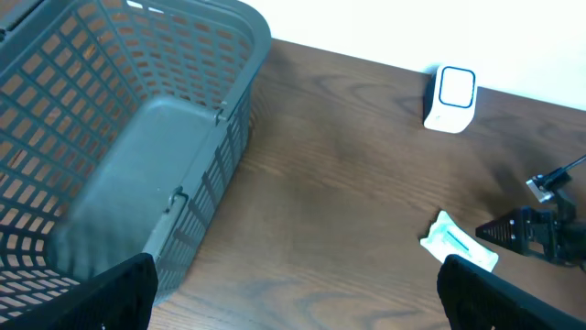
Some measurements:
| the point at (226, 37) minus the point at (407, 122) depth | -0.250 m |
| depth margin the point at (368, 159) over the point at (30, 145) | 0.223 m |
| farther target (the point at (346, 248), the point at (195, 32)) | the point at (346, 248) |
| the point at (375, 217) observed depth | 0.571 m |
